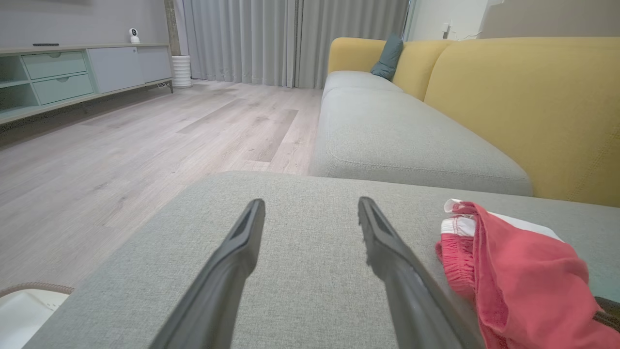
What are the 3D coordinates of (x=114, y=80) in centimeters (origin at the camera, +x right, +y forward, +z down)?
(-160.9, 187.6, -86.5)

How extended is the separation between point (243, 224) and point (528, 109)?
3.025 ft

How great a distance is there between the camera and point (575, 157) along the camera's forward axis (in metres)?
0.529

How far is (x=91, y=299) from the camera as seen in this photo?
0.216 metres

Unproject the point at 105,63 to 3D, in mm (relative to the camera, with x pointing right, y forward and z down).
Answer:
(-1597, 1768, -954)

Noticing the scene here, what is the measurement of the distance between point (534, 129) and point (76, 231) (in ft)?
4.835

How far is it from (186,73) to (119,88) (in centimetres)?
114.3

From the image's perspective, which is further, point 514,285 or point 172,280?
point 172,280

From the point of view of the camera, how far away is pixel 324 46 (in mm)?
3312

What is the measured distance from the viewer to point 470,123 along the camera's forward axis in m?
0.951

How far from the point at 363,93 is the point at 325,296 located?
123.4 cm

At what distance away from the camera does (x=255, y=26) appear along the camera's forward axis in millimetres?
3223

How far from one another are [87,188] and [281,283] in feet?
3.954

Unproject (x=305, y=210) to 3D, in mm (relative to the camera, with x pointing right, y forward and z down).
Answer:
(-6, 333, 35)

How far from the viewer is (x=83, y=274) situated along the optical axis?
632mm

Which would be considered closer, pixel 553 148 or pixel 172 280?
pixel 172 280

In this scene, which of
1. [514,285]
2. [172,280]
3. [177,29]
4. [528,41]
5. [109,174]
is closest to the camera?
[514,285]

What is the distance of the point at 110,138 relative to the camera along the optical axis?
146.5cm

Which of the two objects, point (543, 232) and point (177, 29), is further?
point (177, 29)

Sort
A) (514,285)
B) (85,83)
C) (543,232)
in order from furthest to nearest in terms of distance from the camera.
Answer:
1. (85,83)
2. (543,232)
3. (514,285)

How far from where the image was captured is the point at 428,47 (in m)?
1.542

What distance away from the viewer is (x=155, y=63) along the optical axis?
2.311 m

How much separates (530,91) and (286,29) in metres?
3.298
